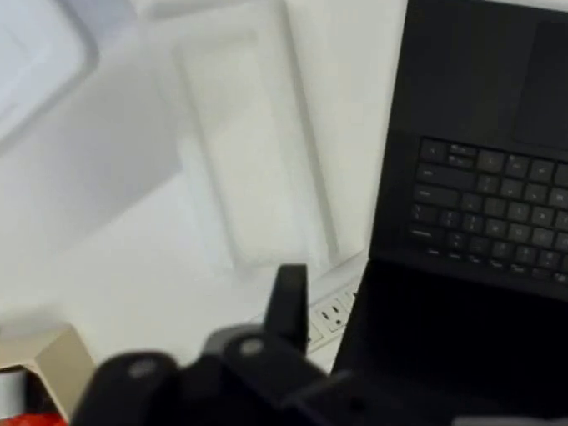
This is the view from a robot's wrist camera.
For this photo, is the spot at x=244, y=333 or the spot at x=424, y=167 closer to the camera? The spot at x=244, y=333
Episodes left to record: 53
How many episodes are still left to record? 53 episodes
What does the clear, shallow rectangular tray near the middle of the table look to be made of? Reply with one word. Plastic
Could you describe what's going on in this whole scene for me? A wrist or hand-held camera looks down at a white surface, with the dark gripper poking in at the bottom. An open black laptop lies on the right, a pale power strip is beside it, and a see-through rectangular tray sits near the middle. Part of another whitish item is in the upper left, and a beige box-like object with something red and white inside is in the lower left.
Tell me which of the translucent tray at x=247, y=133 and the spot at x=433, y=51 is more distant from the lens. The translucent tray at x=247, y=133
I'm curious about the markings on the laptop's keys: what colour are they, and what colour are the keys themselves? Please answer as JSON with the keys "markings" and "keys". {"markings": "white", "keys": "black"}
